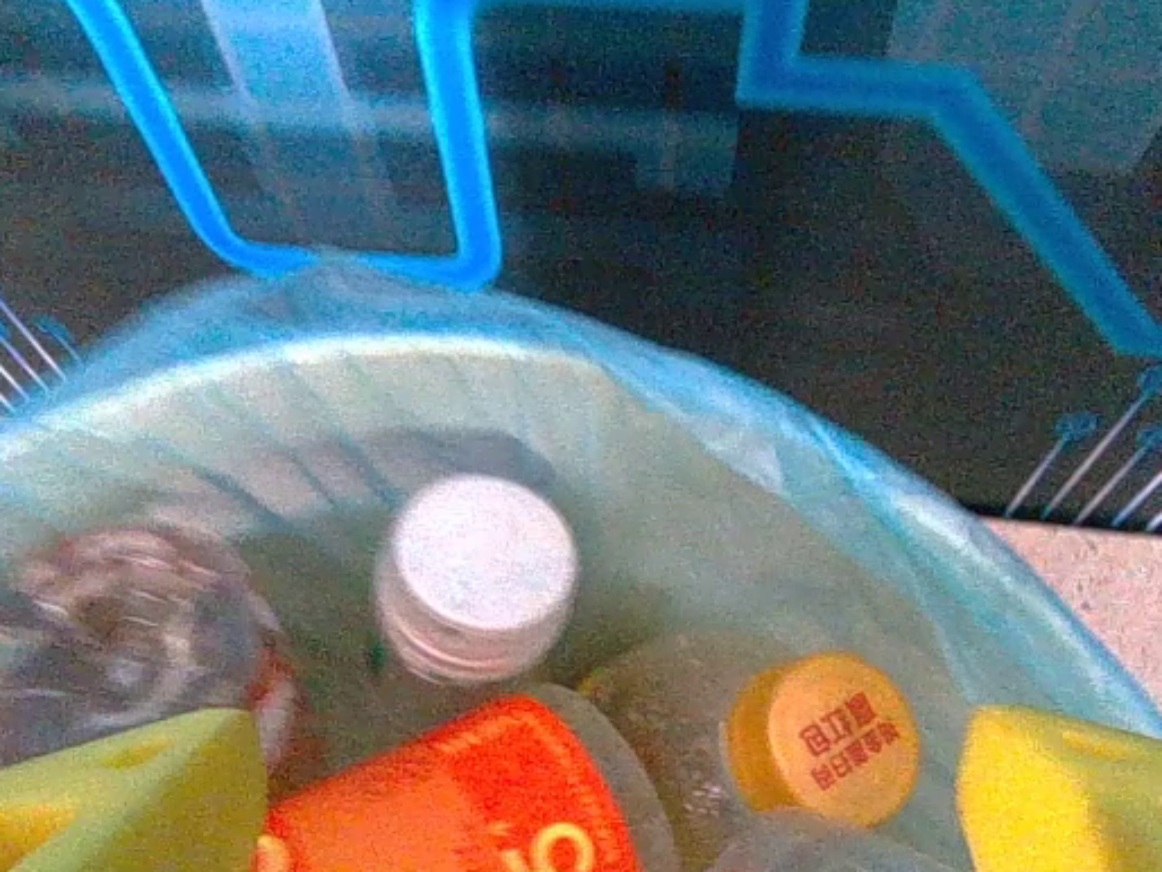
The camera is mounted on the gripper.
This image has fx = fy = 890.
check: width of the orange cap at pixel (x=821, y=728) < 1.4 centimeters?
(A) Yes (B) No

B

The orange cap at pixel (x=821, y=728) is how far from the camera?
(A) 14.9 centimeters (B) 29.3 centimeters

A

